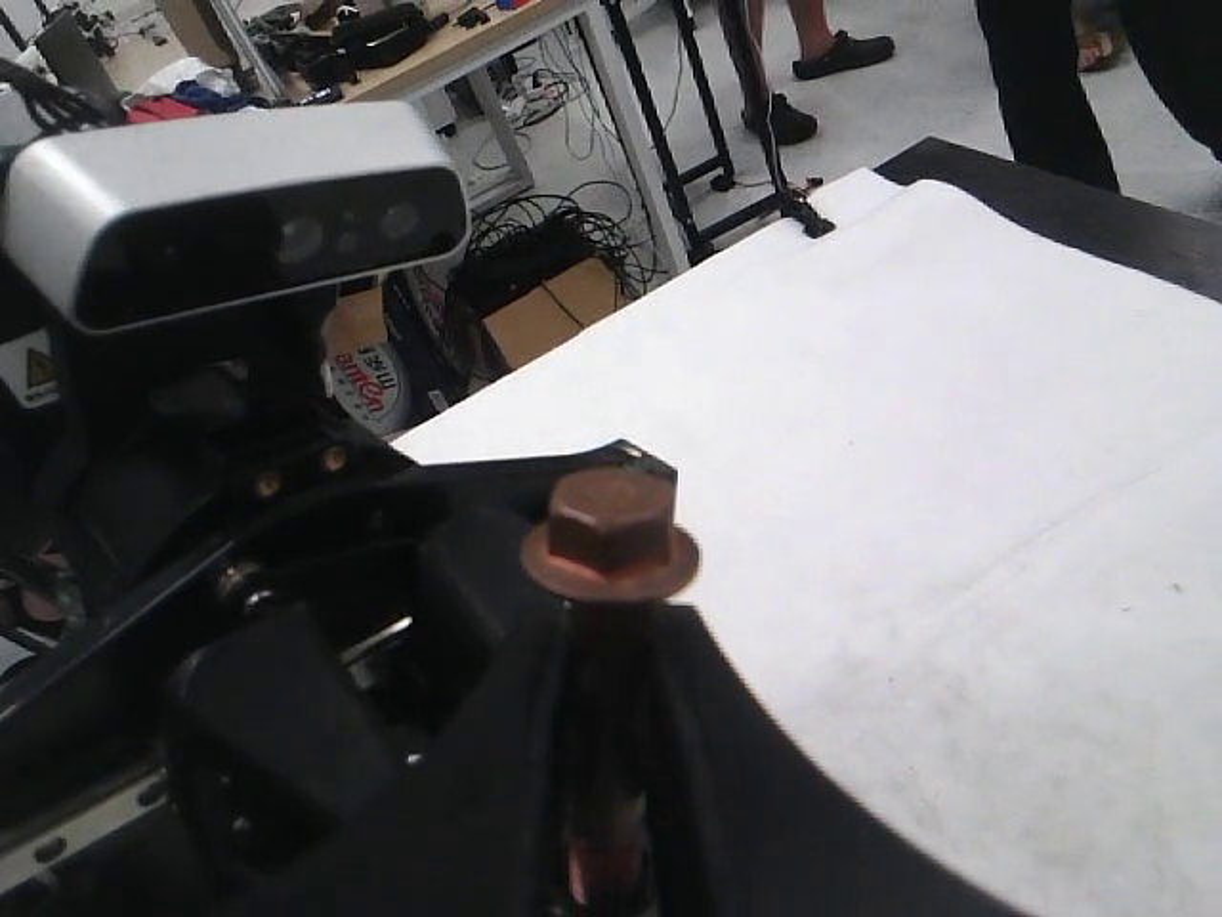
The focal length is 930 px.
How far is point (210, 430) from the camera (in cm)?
18.9
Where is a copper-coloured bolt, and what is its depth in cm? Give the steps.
Pixel: (608, 543)
Edges: (611, 469), (611, 602)
Size in the image = 602 - 469 = 133 px
Real size: about 1.5 cm
Depth = focal length * real size / size in the image = 930 * 1.5 / 133 = 10.5 cm
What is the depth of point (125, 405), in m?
0.187
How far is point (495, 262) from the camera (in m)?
2.170
